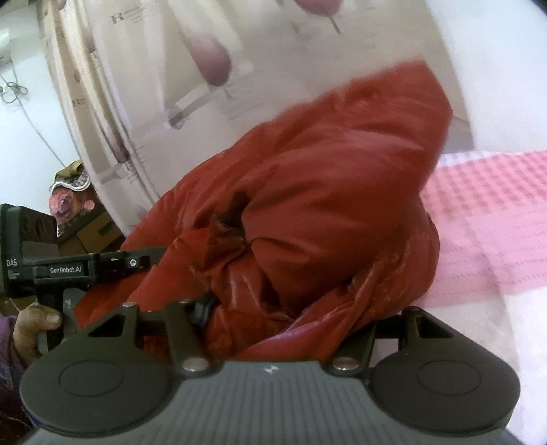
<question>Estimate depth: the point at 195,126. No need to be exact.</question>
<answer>67 cm</answer>
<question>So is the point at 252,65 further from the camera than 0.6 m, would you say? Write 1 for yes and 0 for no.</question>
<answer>0</answer>
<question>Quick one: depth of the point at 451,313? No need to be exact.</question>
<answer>16 cm</answer>
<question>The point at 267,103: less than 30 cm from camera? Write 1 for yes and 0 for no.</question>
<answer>0</answer>
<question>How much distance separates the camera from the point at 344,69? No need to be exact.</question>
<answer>37 cm</answer>
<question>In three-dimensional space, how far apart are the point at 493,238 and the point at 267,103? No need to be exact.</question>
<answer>46 cm</answer>
